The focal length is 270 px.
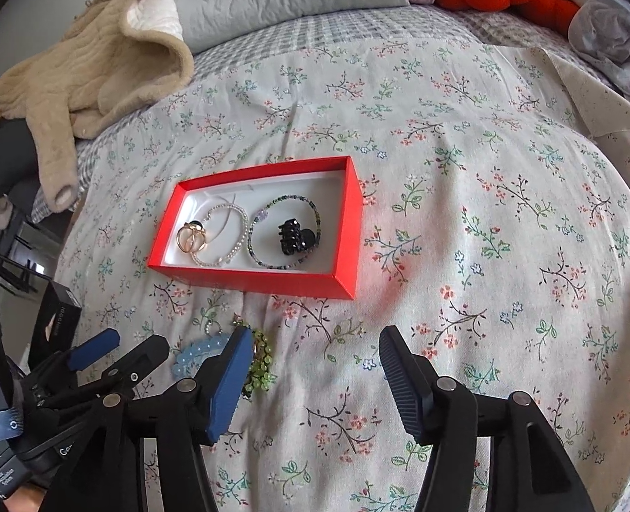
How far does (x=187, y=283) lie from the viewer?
10.02 inches

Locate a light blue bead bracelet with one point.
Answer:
(193, 353)

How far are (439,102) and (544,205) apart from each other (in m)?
0.195

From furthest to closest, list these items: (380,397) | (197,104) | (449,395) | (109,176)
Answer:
(109,176) → (197,104) → (380,397) → (449,395)

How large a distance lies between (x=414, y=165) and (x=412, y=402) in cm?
22.5

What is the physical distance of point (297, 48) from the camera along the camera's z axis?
14.23 inches

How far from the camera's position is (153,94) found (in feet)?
1.325

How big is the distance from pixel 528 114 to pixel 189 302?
0.483 meters

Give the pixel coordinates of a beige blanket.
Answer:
[92, 67]

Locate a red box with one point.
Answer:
[255,280]

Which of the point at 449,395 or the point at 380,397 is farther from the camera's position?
the point at 380,397

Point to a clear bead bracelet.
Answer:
(229, 252)

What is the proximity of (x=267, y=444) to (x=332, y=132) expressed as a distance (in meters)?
0.311

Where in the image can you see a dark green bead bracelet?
(255, 252)

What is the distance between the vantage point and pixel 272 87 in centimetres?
36.2

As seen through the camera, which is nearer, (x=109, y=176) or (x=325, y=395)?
(x=325, y=395)

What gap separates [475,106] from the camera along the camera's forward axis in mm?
275

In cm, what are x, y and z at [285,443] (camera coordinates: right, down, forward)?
(-2.2, 13.7, 16.4)

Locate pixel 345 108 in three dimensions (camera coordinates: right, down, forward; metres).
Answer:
(0.040, -0.196, 0.321)

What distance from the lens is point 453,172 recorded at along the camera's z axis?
0.719 ft

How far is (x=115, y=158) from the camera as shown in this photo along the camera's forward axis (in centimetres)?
48.7

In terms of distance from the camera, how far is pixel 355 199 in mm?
202
